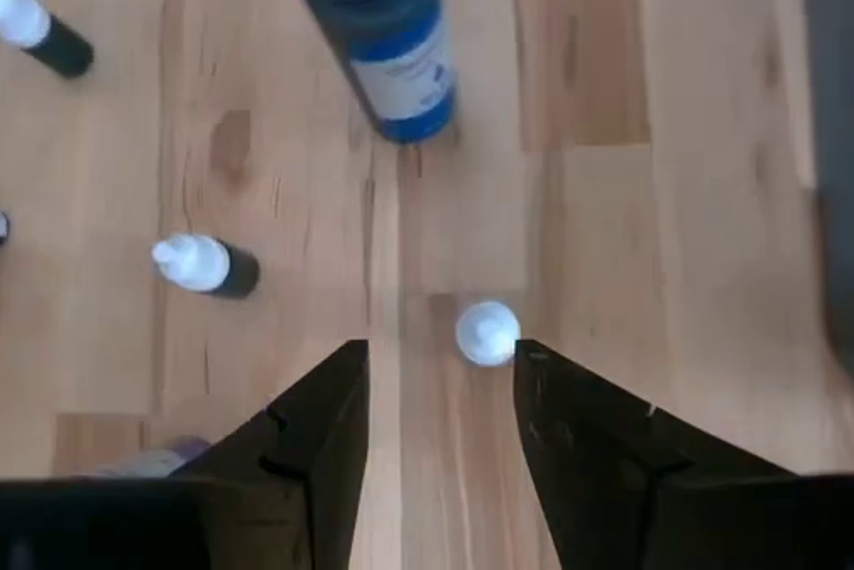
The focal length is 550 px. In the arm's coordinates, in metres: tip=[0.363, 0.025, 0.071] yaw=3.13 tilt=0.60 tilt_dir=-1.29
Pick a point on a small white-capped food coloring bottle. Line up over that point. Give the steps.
Small white-capped food coloring bottle: pixel (489, 334)
Going straight down, the gripper lands at: (471, 370)
Offset right in the image ≈ 0.008 m
Offset up in the image ≈ 0.008 m
Image right, in the arm's axes = (cos(yaw), sin(yaw)) = (cos(3.13), sin(3.13)) = (-1.000, 0.012)
Image up, in the arm's axes = (-sin(yaw), cos(yaw)) = (-0.012, -1.000)
Move = offset right * image right + offset up * image up = 0.008 * (-1.000, 0.012) + 0.008 * (-0.012, -1.000) = (-0.008, -0.008) m
Goal = tip + move = (0.363, 0.025) + (-0.008, -0.008) = (0.355, 0.017) m
Distance to move = sqrt((-0.008)^2 + (-0.008)^2) = 0.011 m
Lined up to begin with (within 0.02 m)? 0.011 < 0.02, so yes
